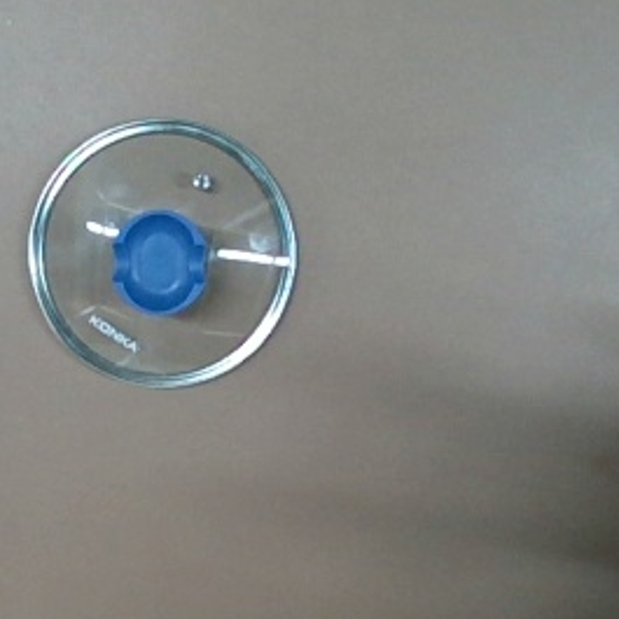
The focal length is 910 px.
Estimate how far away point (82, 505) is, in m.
0.63
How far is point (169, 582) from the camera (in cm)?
64.2
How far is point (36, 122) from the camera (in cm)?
57.2
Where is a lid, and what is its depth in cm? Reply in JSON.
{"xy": [160, 244], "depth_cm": 53.0}
